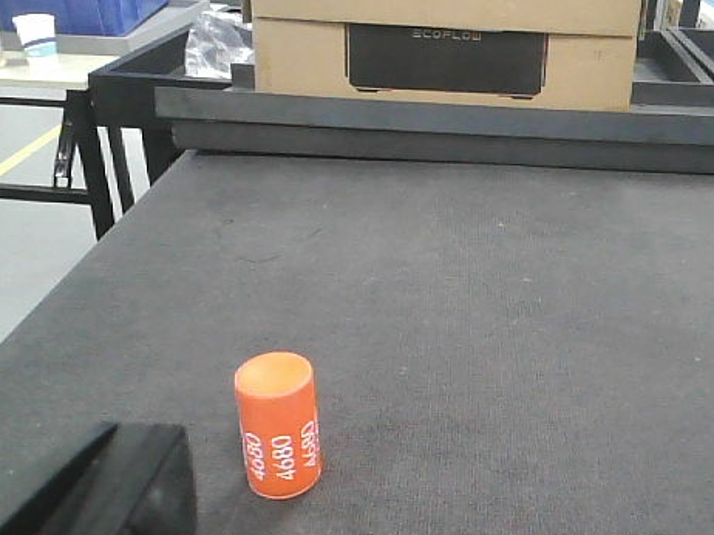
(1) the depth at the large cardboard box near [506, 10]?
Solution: 34 in
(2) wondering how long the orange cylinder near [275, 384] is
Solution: 3 in
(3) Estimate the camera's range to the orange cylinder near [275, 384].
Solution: 17 in
